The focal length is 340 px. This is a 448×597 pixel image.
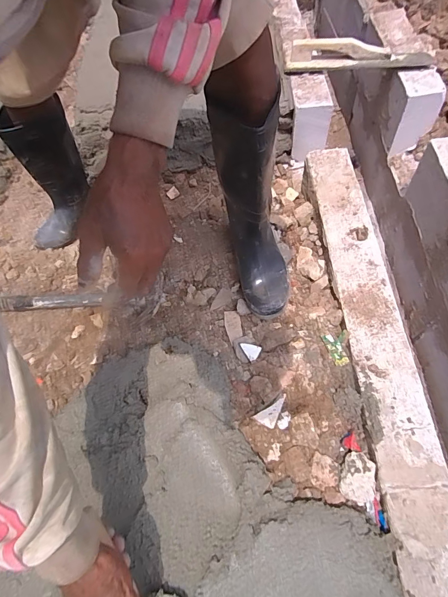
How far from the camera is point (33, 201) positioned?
1.12 metres

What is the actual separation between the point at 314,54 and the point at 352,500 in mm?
1110

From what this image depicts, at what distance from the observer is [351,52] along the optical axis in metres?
0.93

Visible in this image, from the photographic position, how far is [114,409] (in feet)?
1.86

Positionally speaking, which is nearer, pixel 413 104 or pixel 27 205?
pixel 413 104

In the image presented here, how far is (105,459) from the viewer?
0.53 meters

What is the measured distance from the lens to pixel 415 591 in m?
0.45

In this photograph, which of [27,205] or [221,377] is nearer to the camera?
[221,377]

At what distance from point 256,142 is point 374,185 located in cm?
91.9

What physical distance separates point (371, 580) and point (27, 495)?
1.478ft

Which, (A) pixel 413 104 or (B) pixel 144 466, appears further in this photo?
(A) pixel 413 104

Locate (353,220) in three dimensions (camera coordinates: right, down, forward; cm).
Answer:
(27.6, -16.6, 72.4)

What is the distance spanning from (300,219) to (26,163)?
676 millimetres

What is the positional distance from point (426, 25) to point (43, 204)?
1.38 meters

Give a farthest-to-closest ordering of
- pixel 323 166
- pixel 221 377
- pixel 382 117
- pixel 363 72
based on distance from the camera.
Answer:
pixel 363 72
pixel 382 117
pixel 323 166
pixel 221 377

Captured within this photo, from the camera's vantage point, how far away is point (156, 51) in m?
0.26

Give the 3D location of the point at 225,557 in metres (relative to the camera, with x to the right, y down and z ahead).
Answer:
(0.002, 0.354, 0.464)

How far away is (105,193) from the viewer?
0.999 feet

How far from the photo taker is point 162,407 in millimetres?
552

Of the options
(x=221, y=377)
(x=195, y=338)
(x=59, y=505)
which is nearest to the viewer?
(x=59, y=505)

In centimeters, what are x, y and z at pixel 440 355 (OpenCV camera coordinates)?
(55.0, 14.4, 86.4)

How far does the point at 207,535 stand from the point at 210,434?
13.5 cm

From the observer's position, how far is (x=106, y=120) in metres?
1.02
